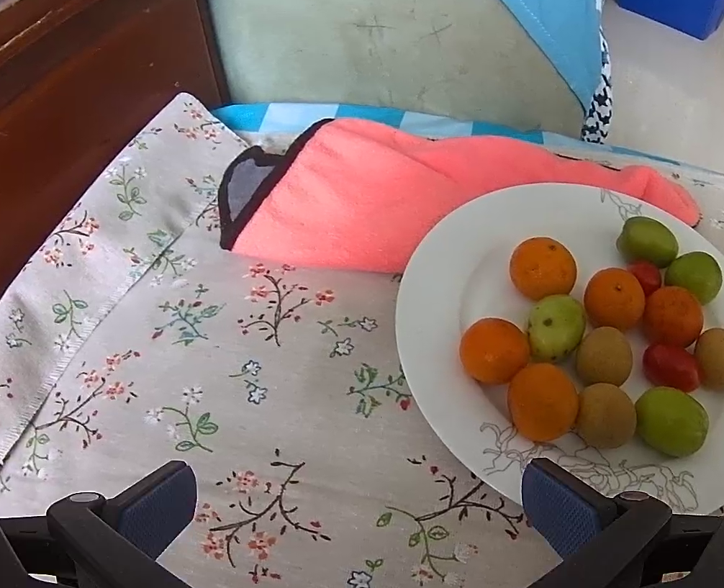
Tell me the distance from the viewpoint to pixel (712, 336). Tell me briefly.

Seen from the camera, pixel (712, 336) lies at a depth of 22.1 cm.

how far away is the pink towel @ (360, 200) from the camera in this shot
Tell me briefly.

The camera sees the pink towel @ (360, 200) at a depth of 30.4 cm.

Say how much deeper pixel (87, 134) sits than pixel (552, 288). Tell me briefly.

Seen from the camera, pixel (87, 134) lies further off than pixel (552, 288) by about 6.9 cm.

How far does pixel (87, 134) sit from the pink towel @ (360, 200)? Tell me briefly.

The straight-line distance between the pink towel @ (360, 200) and pixel (87, 134) is 19.3 cm.

camera to pixel (132, 160) distance pls
Tell me briefly.

Measured from the camera, pixel (132, 160) is 33.9 cm away.

